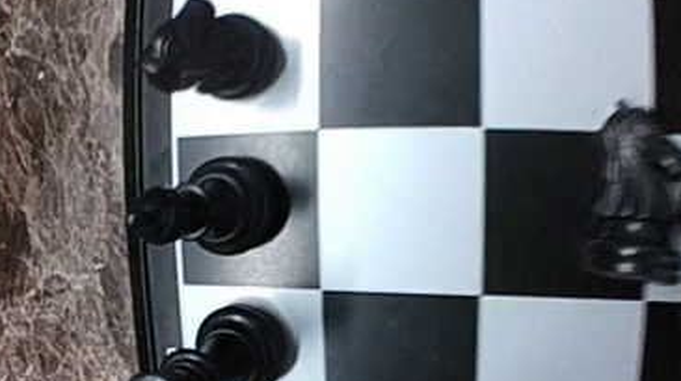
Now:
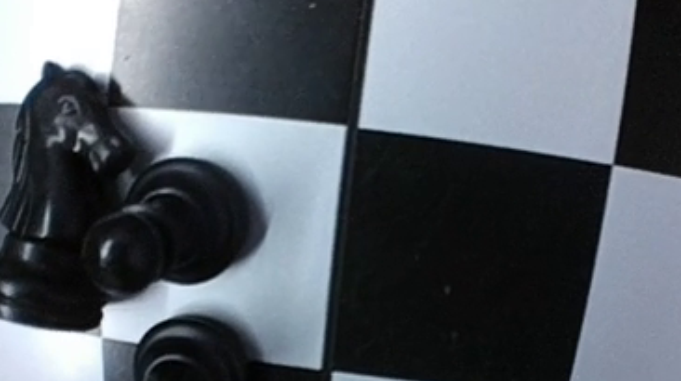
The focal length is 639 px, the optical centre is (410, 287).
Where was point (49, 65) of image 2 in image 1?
[621, 102]
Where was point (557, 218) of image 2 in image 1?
out of view
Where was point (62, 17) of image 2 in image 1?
[606, 69]
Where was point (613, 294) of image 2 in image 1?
out of view
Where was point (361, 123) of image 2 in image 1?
out of view
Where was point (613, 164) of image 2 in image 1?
out of view
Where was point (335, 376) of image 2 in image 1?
out of view
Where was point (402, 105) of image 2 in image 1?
out of view
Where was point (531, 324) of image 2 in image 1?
out of view
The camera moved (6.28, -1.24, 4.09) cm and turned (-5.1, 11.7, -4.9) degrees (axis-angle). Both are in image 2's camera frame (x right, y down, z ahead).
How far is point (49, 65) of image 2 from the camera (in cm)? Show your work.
Same point in image 1: (621, 102)
Lens distortion: too large to triangulate
Depth ≈ 6.7 cm
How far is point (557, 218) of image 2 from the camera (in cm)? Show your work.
Same point in image 1: out of view, so can't triangulate
Depth ≈ 7.8 cm
